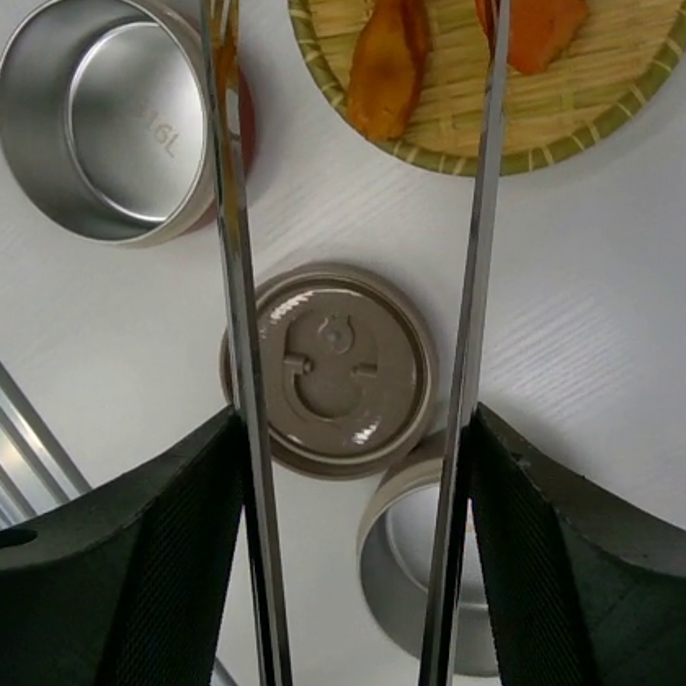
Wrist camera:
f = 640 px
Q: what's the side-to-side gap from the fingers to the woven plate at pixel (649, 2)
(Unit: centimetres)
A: Roughly 11.9 centimetres right for the woven plate at pixel (649, 2).
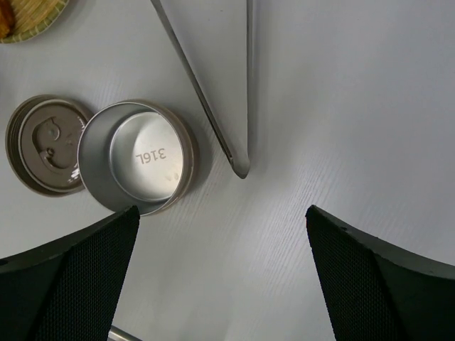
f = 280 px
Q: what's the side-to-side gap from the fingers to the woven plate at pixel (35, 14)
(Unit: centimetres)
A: Roughly 20.3 centimetres left for the woven plate at pixel (35, 14).
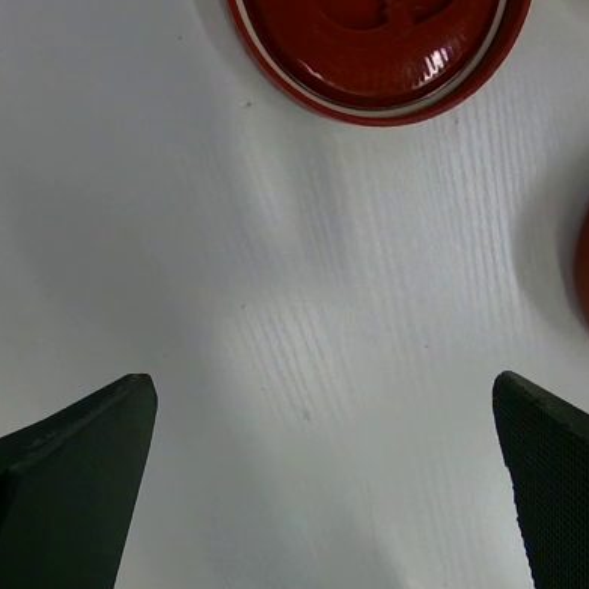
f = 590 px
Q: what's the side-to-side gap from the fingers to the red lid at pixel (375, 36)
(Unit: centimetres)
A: Roughly 2.1 centimetres right for the red lid at pixel (375, 36).
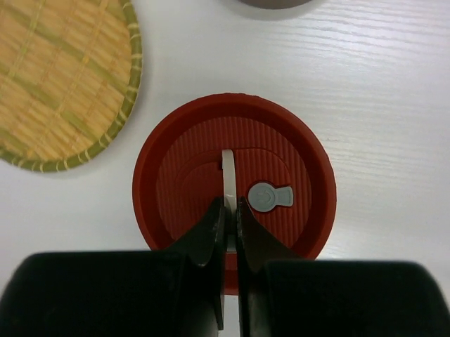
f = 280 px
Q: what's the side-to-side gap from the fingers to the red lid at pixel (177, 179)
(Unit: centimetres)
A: Roughly 3.0 centimetres left for the red lid at pixel (177, 179).
